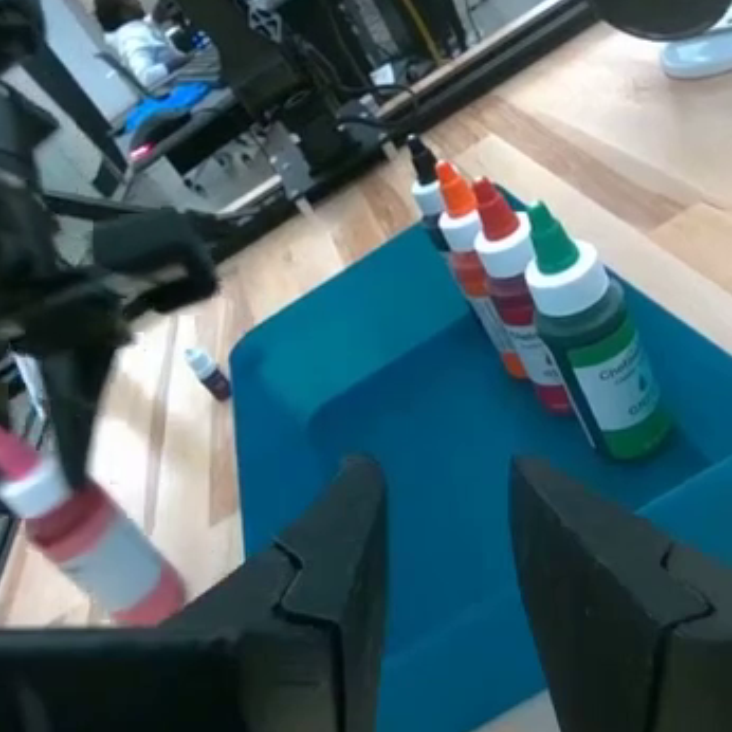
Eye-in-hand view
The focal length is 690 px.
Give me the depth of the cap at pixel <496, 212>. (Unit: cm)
Looks like 27.8cm.
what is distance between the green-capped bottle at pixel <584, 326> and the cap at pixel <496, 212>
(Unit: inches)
approx 2.5in
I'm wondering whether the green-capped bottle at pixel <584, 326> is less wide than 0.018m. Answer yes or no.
no
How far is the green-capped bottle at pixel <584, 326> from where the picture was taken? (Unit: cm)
Maybe 24.8cm.
